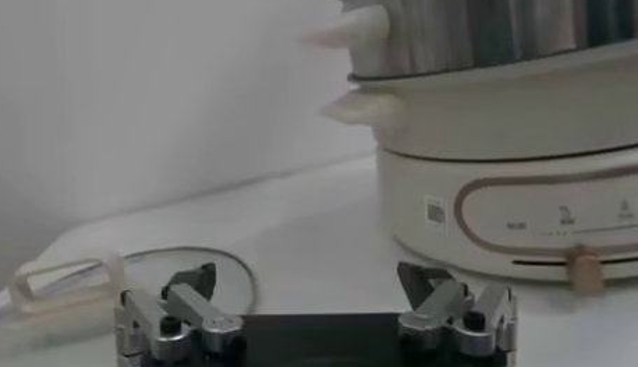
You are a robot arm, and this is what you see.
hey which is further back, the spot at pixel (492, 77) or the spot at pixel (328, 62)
the spot at pixel (328, 62)
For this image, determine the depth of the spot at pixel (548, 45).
0.246 meters
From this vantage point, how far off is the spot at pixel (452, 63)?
0.276 meters
